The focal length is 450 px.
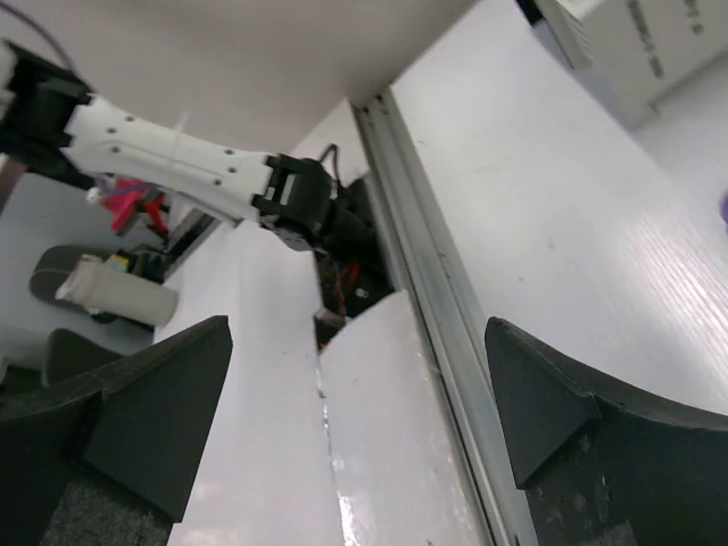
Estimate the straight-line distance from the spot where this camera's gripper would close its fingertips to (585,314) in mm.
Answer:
262

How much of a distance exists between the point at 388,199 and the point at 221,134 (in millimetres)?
345

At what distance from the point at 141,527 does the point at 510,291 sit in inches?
13.92

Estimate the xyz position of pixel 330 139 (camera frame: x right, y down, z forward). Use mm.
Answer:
(-69, -208, 712)

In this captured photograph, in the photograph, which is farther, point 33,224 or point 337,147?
point 33,224

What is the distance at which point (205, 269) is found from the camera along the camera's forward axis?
2.856ft

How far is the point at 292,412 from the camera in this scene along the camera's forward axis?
1.771 feet

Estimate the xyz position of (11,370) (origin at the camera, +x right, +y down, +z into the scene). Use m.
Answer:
(-1.972, 0.547, 2.404)

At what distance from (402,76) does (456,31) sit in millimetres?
97

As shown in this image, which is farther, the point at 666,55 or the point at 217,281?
the point at 217,281

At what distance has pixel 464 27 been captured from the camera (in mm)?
598

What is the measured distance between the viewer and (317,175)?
1.545ft

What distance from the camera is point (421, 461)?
389mm

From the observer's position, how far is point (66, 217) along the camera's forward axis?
2538 mm

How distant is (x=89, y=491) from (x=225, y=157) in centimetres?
41.1

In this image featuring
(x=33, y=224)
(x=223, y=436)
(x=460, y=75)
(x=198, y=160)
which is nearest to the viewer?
(x=198, y=160)

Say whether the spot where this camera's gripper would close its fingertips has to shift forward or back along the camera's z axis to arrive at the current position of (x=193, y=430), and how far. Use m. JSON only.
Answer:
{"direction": "back", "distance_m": 0.029}

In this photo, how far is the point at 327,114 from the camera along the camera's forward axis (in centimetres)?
74.2

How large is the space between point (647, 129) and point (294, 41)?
48.9 centimetres

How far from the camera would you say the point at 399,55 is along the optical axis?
2.240 feet

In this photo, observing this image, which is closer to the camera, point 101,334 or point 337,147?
point 337,147

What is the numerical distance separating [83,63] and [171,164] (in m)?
0.34

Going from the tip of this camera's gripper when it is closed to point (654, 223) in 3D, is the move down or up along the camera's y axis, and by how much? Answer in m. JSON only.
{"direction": "up", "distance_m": 0.054}

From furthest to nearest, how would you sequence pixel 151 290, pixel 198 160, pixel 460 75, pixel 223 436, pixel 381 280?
1. pixel 151 290
2. pixel 223 436
3. pixel 460 75
4. pixel 381 280
5. pixel 198 160

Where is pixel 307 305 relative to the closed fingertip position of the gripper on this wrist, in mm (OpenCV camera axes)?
(-82, 28, 447)

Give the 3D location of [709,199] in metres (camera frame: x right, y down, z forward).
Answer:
(0.242, -0.051, 0.318)

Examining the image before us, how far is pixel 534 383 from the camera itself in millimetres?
104
